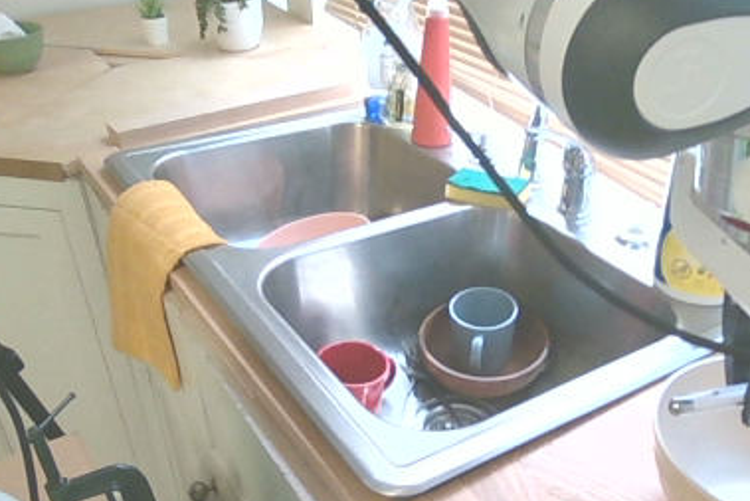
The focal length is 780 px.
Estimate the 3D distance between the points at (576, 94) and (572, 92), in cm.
0.2
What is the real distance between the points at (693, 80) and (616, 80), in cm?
3.3
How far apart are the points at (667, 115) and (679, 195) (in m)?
0.20
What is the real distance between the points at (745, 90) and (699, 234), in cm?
18.5
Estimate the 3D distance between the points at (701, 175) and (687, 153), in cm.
7.2
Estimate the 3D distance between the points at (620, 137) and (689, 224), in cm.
19.8
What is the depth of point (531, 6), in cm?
36.8
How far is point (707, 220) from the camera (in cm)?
49.4
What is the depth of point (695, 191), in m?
0.51
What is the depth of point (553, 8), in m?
0.35
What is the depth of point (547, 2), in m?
0.35
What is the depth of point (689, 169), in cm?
50.0
